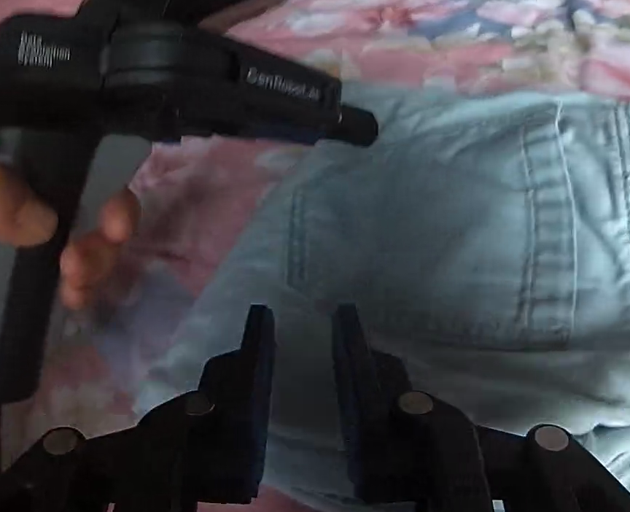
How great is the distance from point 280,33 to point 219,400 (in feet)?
1.304

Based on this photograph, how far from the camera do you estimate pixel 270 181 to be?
0.849 ft

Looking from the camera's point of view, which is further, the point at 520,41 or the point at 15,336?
the point at 520,41

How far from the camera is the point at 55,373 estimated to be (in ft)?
0.680

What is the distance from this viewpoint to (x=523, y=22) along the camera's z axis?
29.0 cm

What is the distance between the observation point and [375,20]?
1.190 ft

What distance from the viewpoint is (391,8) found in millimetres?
366

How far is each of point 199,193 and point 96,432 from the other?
6.21 inches

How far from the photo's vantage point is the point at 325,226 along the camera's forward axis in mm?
191

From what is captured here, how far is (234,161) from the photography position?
285mm

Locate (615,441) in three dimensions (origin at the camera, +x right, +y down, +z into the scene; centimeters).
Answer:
(9.2, 6.0, 10.9)

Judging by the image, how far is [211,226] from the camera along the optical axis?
25.1 centimetres

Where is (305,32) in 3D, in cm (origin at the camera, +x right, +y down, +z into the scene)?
(-0.8, -20.7, 38.3)

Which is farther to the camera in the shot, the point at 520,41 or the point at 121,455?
the point at 520,41

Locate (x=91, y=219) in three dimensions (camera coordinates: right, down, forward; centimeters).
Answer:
(-7.7, -1.1, 14.2)

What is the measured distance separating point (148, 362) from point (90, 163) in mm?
105

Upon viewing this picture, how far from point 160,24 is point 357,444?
4.61 inches

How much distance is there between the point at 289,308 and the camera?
175 mm

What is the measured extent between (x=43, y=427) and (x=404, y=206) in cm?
20.4

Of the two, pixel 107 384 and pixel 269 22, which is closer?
pixel 107 384

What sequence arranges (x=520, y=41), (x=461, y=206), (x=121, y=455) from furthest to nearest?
(x=520, y=41) > (x=461, y=206) > (x=121, y=455)

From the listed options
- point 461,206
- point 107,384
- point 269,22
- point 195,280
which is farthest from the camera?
point 269,22

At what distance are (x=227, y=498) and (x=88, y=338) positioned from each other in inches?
7.11
